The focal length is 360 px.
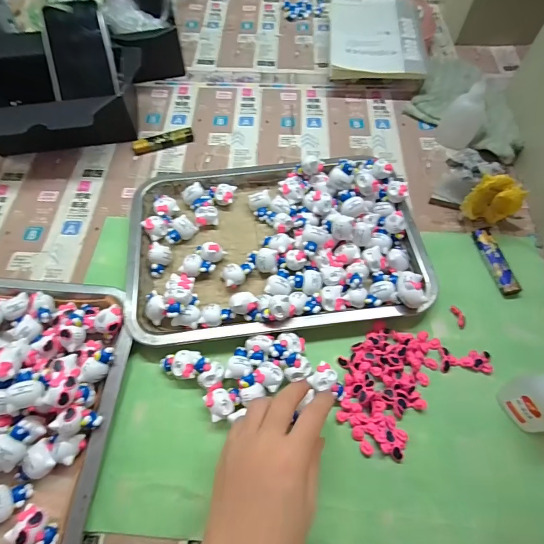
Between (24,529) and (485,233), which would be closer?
(24,529)

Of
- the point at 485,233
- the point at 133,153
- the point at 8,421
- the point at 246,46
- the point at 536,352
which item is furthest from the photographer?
the point at 246,46

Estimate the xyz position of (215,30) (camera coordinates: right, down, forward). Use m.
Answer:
(-0.098, -0.418, 0.629)

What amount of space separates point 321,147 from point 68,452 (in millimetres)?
436

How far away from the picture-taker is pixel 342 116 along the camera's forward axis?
0.520 meters

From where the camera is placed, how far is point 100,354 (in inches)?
12.68

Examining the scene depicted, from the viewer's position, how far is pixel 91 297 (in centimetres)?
37.3

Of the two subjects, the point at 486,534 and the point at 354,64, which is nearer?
the point at 486,534

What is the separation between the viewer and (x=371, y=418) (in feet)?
1.045

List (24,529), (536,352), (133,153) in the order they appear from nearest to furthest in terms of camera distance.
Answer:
(24,529) → (536,352) → (133,153)

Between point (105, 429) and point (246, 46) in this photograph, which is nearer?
point (105, 429)

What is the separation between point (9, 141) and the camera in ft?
1.559

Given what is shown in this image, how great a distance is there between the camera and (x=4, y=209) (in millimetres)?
441

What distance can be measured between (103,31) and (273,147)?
10.42 inches

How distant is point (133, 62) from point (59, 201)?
0.194 meters

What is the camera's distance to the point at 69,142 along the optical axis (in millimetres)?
487

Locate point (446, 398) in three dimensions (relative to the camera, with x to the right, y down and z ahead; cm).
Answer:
(15.9, 11.5, 33.2)

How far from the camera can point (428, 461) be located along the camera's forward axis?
0.310 m

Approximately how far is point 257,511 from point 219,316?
171mm

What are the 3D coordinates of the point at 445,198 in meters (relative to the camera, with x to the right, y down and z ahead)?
(0.207, -0.088, 0.435)

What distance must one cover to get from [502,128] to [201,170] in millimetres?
381

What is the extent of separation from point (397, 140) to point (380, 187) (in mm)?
128

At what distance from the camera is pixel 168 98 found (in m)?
0.542
